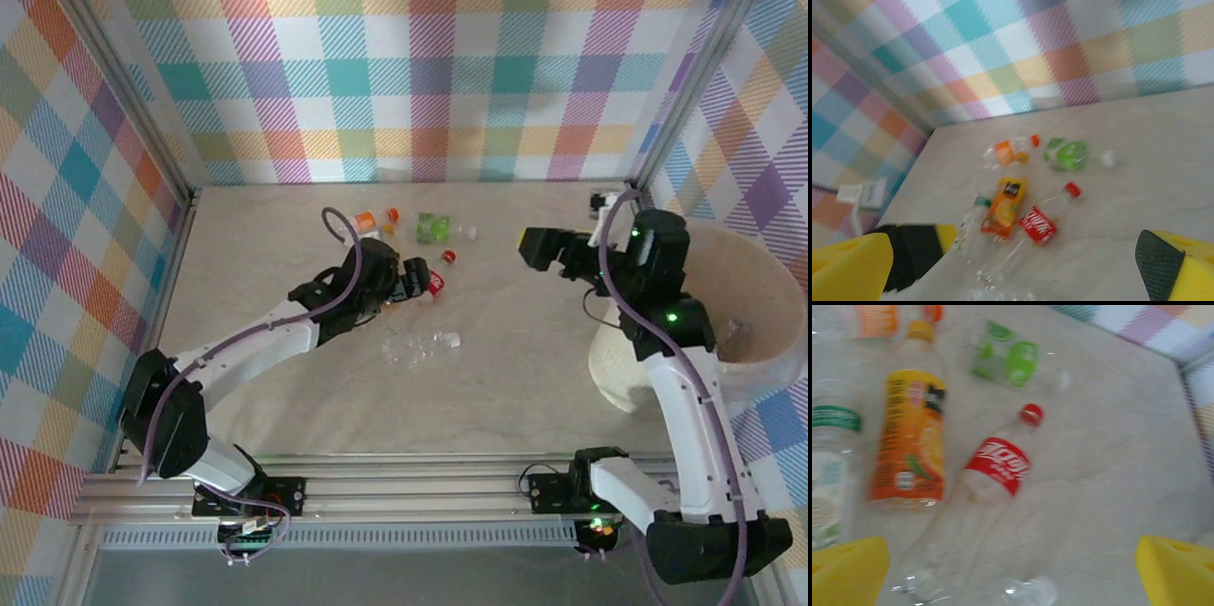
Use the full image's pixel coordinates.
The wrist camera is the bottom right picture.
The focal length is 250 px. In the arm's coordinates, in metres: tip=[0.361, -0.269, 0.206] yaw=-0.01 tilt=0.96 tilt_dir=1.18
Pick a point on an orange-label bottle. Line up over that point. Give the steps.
Orange-label bottle: pixel (908, 446)
Where the gripper would land: (922, 557)
Error right in the image ≈ -0.034 m
Error up in the image ≈ 0.087 m
Image right, in the arm's axes = (cos(yaw), sin(yaw)) = (cos(-0.01), sin(-0.01)) = (1.000, -0.010)
Image up, in the arm's axes = (-sin(yaw), cos(yaw)) = (0.010, 1.000)
Move = error right * image right + error up * image up = -0.034 * (1.000, -0.010) + 0.087 * (0.010, 1.000) = (-0.033, 0.087) m
Goal = tip + move = (0.361, -0.269) + (-0.033, 0.087) = (0.328, -0.182) m
Distance to move = sqrt((-0.033)^2 + 0.087^2) = 0.093 m
Lined up before the move (within 0.02 m)? 0.093 >= 0.02, so no
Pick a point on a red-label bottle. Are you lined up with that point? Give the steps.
Red-label bottle: pixel (999, 466)
Where the gripper would land: (922, 557)
Error right in the image ≈ 0.049 m
Error up in the image ≈ 0.081 m
Image right, in the arm's axes = (cos(yaw), sin(yaw)) = (cos(-0.01), sin(-0.01)) = (1.000, -0.010)
Image up, in the arm's axes = (-sin(yaw), cos(yaw)) = (0.010, 1.000)
Move = error right * image right + error up * image up = 0.049 * (1.000, -0.010) + 0.081 * (0.010, 1.000) = (0.050, 0.081) m
Goal = tip + move = (0.361, -0.269) + (0.050, 0.081) = (0.411, -0.188) m
Distance to move = sqrt(0.050^2 + 0.081^2) = 0.095 m
Lined up (within 0.02 m)? 0.095 >= 0.02, so no
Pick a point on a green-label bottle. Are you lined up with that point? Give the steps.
Green-label bottle: pixel (1013, 361)
Where the gripper would land: (922, 557)
Error right in the image ≈ 0.069 m
Error up in the image ≈ 0.227 m
Image right, in the arm's axes = (cos(yaw), sin(yaw)) = (cos(-0.01), sin(-0.01)) = (1.000, -0.010)
Image up, in the arm's axes = (-sin(yaw), cos(yaw)) = (0.010, 1.000)
Move = error right * image right + error up * image up = 0.069 * (1.000, -0.010) + 0.227 * (0.010, 1.000) = (0.071, 0.226) m
Goal = tip + move = (0.361, -0.269) + (0.071, 0.226) = (0.432, -0.043) m
Distance to move = sqrt(0.071^2 + 0.226^2) = 0.237 m
Lined up (within 0.02 m)? 0.237 >= 0.02, so no
